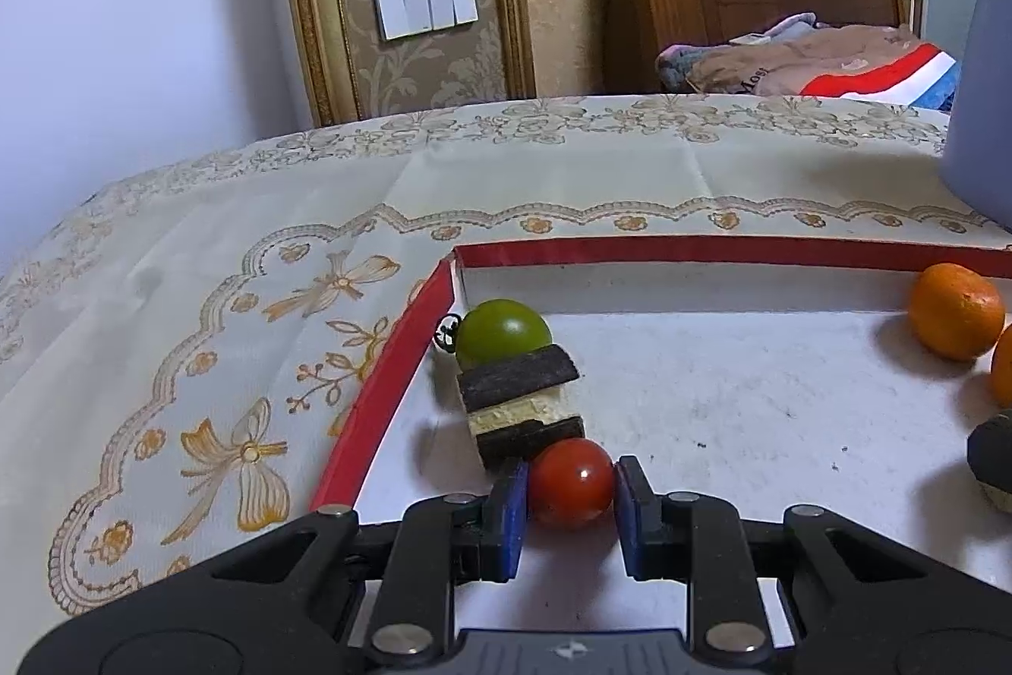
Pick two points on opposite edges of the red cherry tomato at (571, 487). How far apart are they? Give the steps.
Physical size: about 2.5 cm
Endpoints: (571, 437), (571, 530)
Size in the image = 530 - 437 = 93 px
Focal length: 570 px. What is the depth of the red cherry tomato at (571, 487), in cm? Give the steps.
Depth = focal length * physical size / size in the image = 570 * 2.5 / 93 = 15.3 cm
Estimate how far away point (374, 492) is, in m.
0.161
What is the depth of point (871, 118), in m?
0.475
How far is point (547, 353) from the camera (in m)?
0.182
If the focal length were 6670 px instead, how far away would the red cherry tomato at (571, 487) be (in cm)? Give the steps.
Depth = focal length * physical size / size in the image = 6670 * 2.5 / 93 = 179.3 cm
